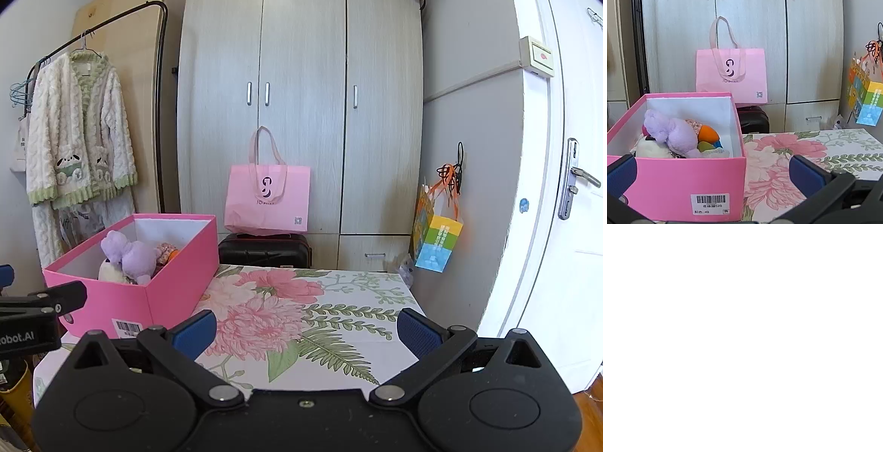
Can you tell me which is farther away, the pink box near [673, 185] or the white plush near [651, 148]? The white plush lies farther out.
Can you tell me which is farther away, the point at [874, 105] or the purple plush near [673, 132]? The point at [874, 105] lies farther out.
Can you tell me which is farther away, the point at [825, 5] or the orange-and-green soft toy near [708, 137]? The point at [825, 5] lies farther out.
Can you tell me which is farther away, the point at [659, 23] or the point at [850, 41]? The point at [850, 41] lies farther out.
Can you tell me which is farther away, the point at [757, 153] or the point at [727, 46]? The point at [727, 46] lies farther out.
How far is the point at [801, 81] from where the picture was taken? The camera is 124.7cm from the point at [801, 81].
